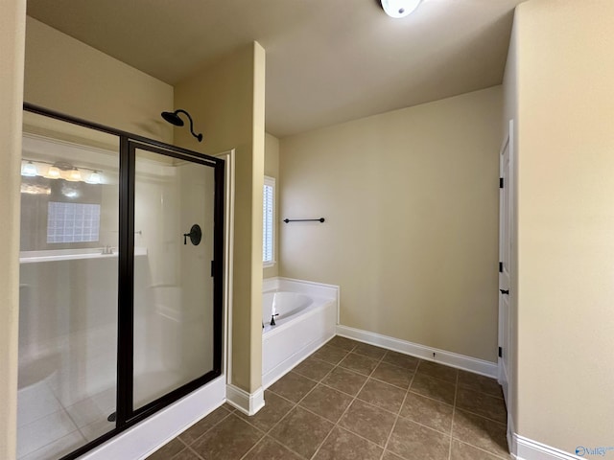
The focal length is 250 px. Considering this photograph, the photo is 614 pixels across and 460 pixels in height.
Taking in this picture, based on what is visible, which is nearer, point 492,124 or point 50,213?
point 50,213

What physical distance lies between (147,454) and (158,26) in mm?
2648

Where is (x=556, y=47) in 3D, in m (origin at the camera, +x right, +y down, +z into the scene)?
(1.34, -0.98, 1.33)

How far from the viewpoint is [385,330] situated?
8.93 feet

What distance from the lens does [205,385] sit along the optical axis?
1.77 metres

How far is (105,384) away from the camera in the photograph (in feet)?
5.17

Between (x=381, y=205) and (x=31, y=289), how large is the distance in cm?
289

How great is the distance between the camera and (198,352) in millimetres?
1961

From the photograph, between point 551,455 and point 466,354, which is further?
point 466,354

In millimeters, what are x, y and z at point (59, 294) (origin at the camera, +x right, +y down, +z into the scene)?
(-1657, 434, 1667)

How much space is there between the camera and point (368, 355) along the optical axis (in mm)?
2553

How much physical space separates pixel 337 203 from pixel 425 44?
1693 millimetres

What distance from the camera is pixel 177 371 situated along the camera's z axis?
185cm

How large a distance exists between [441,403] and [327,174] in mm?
2470

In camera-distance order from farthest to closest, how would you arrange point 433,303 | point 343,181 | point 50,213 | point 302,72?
point 343,181 → point 433,303 → point 302,72 → point 50,213

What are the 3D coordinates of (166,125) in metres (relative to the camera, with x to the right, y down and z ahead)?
(-1.33, -0.99, 2.34)

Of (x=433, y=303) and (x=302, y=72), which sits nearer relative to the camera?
(x=302, y=72)

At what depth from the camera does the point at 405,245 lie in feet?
8.56

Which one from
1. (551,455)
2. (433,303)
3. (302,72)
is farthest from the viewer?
(433,303)

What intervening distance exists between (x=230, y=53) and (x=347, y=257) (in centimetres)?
226

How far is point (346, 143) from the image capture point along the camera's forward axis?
9.77ft

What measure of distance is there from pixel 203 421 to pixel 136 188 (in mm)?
1638

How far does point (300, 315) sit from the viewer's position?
2488 millimetres
